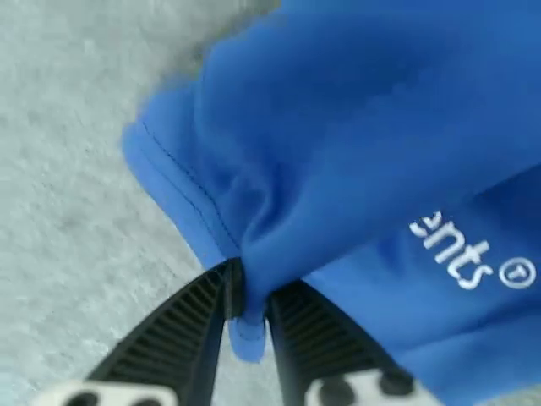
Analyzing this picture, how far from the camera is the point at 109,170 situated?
189 millimetres

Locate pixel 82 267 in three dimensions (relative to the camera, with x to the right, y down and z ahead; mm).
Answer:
(-99, 34, 203)

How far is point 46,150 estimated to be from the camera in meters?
0.194

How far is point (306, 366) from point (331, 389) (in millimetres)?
11

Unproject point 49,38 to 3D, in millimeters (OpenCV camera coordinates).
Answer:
(-105, -79, 182)

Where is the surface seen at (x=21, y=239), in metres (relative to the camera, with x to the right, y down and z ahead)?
(-0.134, 0.019, 0.208)

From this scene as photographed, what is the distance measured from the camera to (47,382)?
224 mm

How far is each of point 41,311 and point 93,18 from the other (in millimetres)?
158

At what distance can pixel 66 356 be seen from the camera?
21.7 cm

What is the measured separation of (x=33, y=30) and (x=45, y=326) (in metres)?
0.156

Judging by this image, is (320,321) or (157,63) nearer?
(320,321)

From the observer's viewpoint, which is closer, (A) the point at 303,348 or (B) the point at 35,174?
(A) the point at 303,348

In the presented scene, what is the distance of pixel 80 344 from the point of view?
21.4 cm

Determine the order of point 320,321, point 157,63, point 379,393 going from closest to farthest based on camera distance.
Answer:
1. point 379,393
2. point 320,321
3. point 157,63

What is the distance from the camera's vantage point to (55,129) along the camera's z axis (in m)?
0.190

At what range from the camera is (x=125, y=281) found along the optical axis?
200 millimetres

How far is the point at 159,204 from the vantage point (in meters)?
0.183

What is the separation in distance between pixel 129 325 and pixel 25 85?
13.2 cm

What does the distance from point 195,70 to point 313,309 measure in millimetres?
120

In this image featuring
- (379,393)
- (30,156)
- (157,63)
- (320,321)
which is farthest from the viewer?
(30,156)

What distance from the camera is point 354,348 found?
87 millimetres

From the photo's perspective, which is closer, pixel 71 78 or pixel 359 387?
pixel 359 387

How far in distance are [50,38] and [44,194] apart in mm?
77
